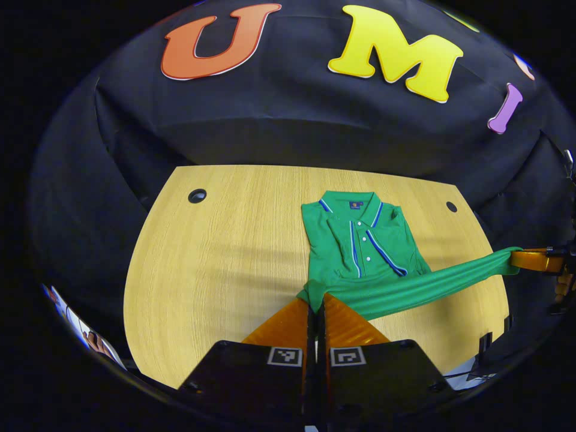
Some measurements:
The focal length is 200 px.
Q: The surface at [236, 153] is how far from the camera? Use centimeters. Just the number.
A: 52.4
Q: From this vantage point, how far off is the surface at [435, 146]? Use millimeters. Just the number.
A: 417
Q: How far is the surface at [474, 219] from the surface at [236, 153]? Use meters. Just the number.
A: 0.849
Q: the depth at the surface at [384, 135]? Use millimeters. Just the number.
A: 431
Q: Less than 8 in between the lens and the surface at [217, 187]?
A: nope
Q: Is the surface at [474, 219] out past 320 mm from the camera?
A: yep
